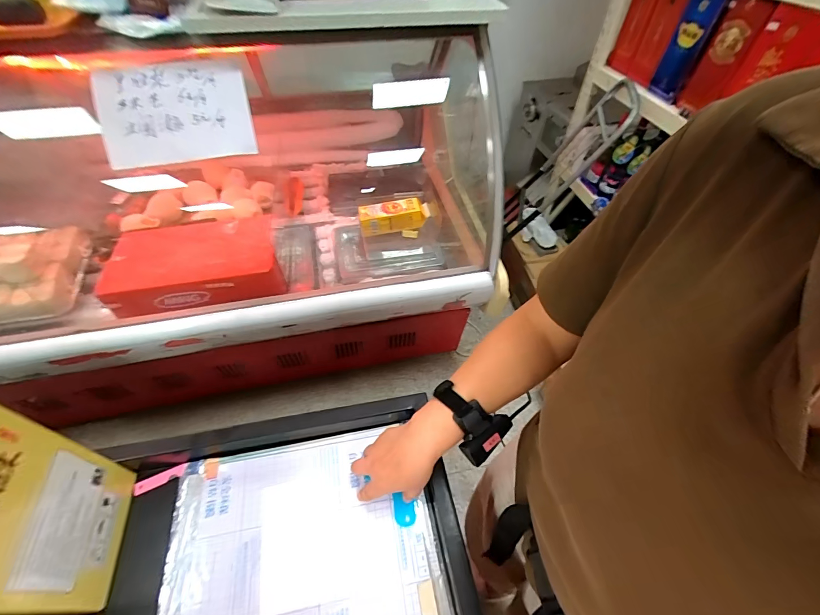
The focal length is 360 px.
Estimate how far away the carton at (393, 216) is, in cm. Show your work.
Edge pixels: (359, 223), (428, 210)
Actual span ≈ 23.5 cm
Span in pixels = √((428 - 359)² + (223 - 210)²) = 70 px
Depth = focal length · actual span / span in pixels = 360 · 23.5 / 70 = 120.9 cm
